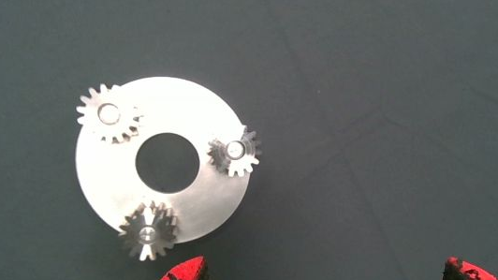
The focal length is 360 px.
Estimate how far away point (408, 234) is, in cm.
37.1
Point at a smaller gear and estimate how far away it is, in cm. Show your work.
Pixel: (147, 232)
Edges: (121, 231), (174, 231)
Apparent size = 174 - 121 = 53 px
Physical size ~ 4.0 cm
Depth = focal length * physical size / apparent size = 360 * 4.0 / 53 = 27.2 cm
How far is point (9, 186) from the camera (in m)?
0.275
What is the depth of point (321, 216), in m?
0.350
